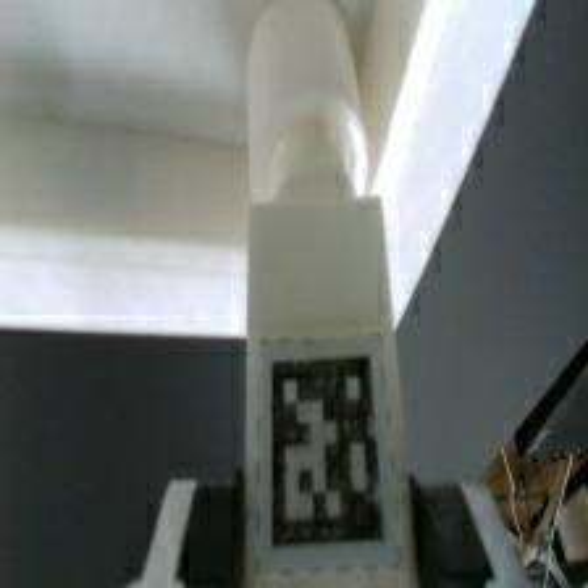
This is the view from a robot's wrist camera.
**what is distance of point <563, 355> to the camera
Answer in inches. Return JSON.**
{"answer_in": 9.7}

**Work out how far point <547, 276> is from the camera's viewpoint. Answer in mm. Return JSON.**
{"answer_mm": 205}

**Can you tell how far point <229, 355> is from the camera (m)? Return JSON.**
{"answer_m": 0.204}

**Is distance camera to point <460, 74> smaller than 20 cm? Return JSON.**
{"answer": true}

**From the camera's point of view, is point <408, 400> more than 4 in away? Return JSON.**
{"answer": true}

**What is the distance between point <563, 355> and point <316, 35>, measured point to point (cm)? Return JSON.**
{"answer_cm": 21.1}

